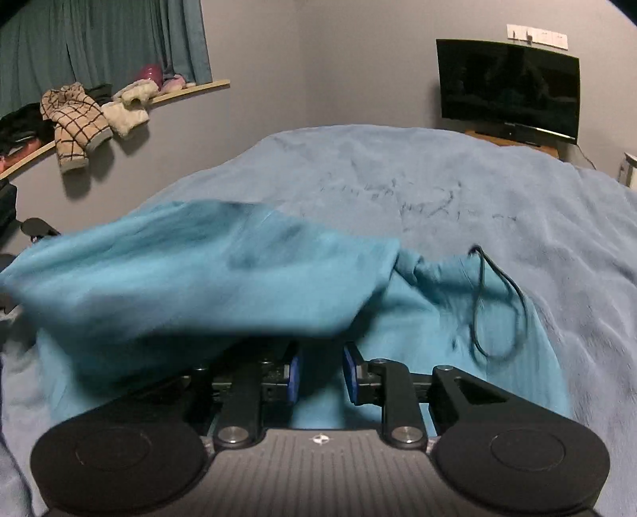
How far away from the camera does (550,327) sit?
0.20 metres

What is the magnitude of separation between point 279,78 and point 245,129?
51.3cm

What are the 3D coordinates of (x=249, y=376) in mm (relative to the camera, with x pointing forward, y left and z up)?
(84, 21, -29)

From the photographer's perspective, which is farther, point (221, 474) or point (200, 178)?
point (200, 178)

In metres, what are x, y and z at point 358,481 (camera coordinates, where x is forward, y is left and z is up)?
(0.045, -0.007, -0.037)

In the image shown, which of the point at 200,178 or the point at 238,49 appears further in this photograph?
the point at 238,49

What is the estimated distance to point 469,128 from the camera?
4.458 ft

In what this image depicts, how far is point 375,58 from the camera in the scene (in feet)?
5.02

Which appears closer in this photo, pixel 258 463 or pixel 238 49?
pixel 258 463

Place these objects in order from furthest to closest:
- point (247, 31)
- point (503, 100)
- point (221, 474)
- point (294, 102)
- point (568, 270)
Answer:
point (294, 102)
point (247, 31)
point (503, 100)
point (568, 270)
point (221, 474)

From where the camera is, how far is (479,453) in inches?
1.83

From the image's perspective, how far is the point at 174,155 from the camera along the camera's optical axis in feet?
5.11

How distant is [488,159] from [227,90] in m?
1.79

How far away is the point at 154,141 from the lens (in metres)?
1.42

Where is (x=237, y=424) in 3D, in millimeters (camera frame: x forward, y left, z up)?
(61, 18, -33)

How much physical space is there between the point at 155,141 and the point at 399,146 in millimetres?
1498

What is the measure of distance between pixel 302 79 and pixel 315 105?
26.4 centimetres

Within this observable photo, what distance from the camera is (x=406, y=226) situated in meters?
0.34

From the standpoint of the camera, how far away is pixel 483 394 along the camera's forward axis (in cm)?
7.2

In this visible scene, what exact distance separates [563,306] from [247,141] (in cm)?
209.4

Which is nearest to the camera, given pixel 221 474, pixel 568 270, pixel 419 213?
pixel 221 474

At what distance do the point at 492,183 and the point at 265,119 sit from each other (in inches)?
76.60

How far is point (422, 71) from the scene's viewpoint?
1.40 m
